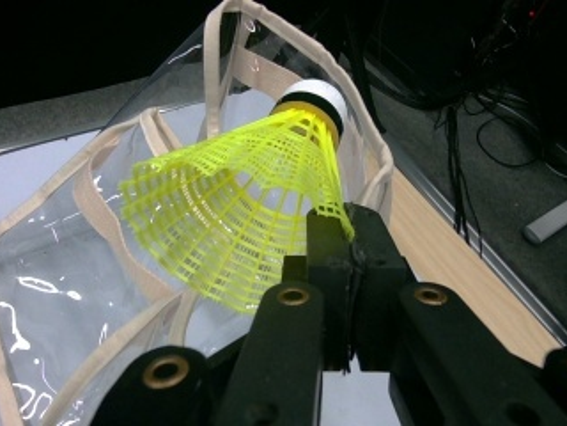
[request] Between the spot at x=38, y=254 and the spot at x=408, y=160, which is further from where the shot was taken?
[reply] spot at x=408, y=160
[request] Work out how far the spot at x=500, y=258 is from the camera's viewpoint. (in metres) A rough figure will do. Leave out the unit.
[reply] 1.18
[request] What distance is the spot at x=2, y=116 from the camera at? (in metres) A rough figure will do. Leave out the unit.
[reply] 1.23
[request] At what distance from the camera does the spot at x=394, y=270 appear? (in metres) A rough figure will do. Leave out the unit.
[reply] 0.08
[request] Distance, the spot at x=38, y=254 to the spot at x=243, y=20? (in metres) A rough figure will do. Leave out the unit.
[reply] 0.27
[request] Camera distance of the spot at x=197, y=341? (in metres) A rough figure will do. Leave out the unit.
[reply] 0.33
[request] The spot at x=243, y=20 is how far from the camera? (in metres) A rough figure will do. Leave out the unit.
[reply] 0.28
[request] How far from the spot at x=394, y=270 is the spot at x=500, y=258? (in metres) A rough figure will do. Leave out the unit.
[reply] 1.30
